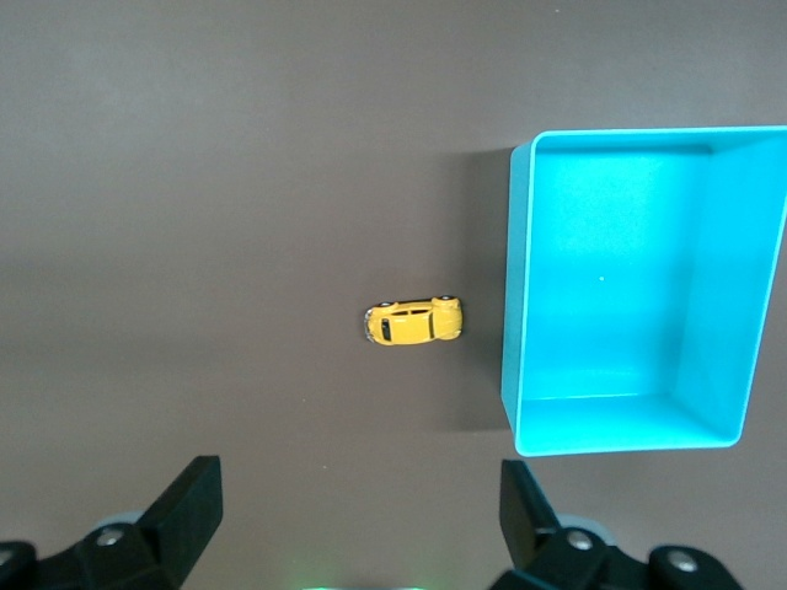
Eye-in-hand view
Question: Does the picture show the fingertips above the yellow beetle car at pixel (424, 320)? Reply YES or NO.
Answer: NO.

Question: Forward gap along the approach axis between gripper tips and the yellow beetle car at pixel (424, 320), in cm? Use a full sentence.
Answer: Projected onto the approach axis, the distance from the fingertips to the yellow beetle car at pixel (424, 320) comes to 35.4 cm.

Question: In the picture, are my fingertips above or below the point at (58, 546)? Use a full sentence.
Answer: The fingertips appear above the point at (58, 546) in the picture.

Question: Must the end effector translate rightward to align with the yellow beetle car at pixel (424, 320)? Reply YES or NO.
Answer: YES

